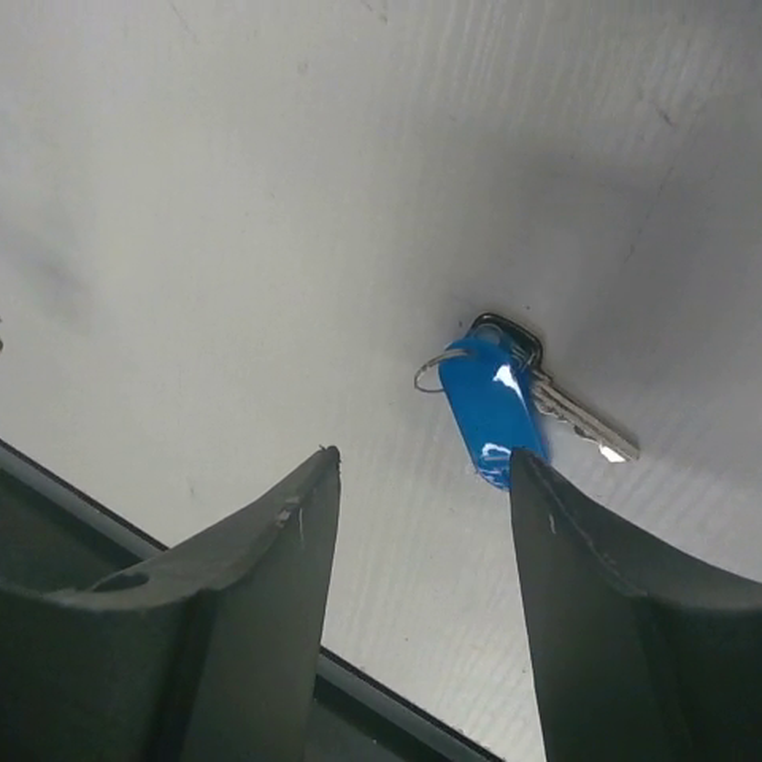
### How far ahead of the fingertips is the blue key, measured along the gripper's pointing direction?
0.7 inches

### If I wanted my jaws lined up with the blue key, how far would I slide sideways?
right by 0.6 inches

